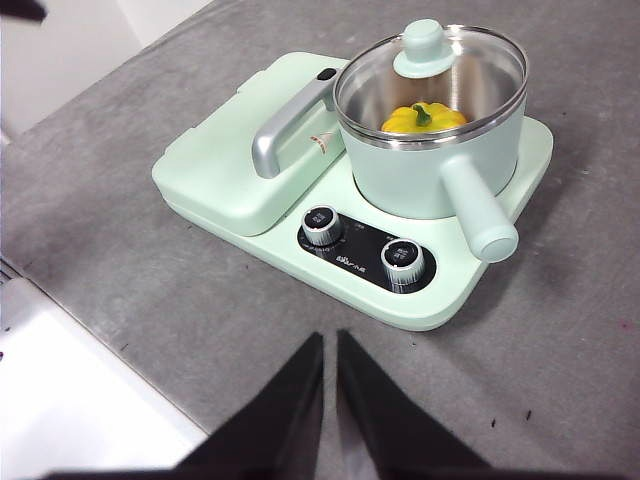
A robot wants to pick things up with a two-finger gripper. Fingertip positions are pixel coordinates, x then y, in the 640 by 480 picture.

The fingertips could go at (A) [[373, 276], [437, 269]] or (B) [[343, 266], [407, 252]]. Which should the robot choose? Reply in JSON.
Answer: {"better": "A", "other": "finger_hits_object"}

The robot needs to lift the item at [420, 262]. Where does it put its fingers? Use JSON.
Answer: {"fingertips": [[371, 270], [437, 260]]}

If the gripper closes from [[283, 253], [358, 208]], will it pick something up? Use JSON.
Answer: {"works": false, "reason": "blocked"}

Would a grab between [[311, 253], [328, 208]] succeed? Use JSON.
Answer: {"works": false, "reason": "blocked"}

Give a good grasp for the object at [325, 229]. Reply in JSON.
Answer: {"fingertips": [[310, 202], [334, 262]]}

